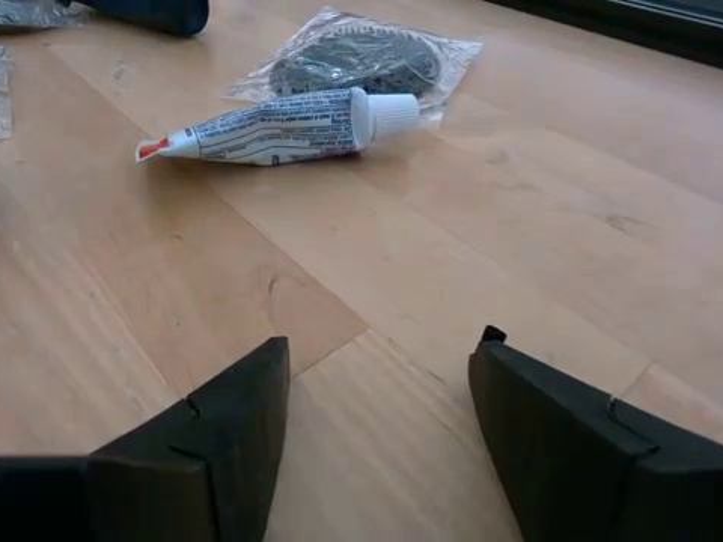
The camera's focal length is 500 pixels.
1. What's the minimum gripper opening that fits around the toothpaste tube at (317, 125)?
About 20 millimetres.
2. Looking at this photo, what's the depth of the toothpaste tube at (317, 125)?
Depth: 168 millimetres.
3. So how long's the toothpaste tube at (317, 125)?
Approximately 97 millimetres.
